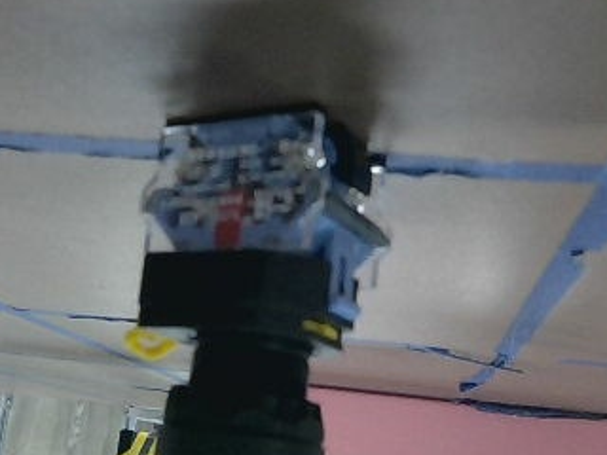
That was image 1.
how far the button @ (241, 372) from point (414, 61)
60 millimetres

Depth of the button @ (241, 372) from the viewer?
153 millimetres

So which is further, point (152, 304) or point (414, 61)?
point (152, 304)

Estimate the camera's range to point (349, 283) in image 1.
159 millimetres

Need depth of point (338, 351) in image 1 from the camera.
157 millimetres

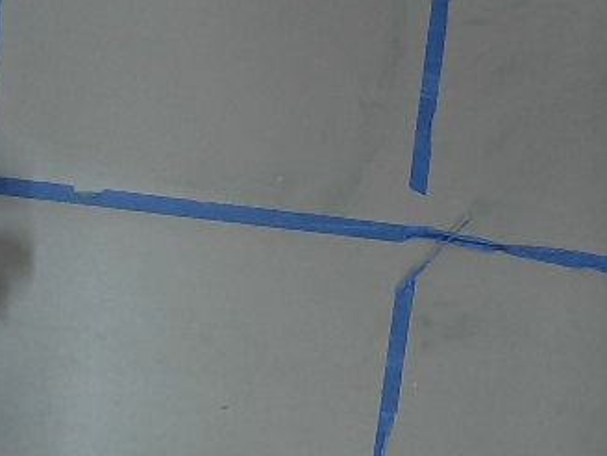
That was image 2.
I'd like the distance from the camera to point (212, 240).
477 millimetres

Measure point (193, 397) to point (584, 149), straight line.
258 millimetres

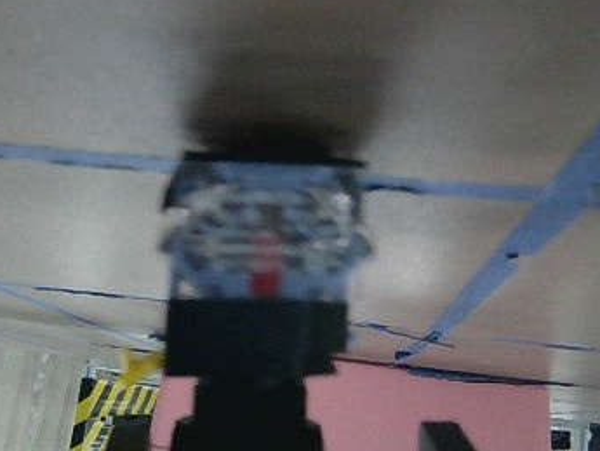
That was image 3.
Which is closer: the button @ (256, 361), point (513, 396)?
the button @ (256, 361)

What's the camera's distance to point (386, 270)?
260 millimetres

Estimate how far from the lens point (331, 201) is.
146 millimetres

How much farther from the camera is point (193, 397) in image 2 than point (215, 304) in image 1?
328 millimetres

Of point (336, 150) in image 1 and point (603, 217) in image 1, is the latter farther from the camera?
yes

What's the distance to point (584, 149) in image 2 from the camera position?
484 millimetres

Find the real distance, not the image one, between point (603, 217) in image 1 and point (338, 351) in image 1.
72 millimetres

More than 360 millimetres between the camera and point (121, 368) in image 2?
yes

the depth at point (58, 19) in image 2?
471 millimetres

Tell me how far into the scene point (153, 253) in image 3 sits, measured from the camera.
279 millimetres

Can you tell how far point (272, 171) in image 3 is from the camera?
145 millimetres

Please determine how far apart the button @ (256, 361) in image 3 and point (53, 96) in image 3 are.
59 millimetres

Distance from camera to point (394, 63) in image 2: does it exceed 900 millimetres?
no

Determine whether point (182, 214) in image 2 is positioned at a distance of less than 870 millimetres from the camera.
yes

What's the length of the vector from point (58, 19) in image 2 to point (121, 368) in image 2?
193 millimetres

